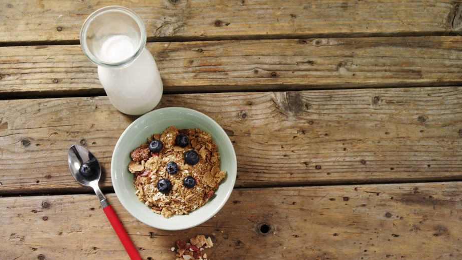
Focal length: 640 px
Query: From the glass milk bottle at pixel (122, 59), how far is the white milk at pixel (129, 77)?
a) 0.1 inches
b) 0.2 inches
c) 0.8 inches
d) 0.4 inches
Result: c)
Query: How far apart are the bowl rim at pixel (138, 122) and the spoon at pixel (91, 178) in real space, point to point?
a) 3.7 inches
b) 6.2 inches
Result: a)
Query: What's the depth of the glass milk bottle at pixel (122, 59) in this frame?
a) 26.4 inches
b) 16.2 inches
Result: a)
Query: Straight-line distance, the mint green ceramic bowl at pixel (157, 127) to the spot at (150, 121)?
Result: 0.5 inches
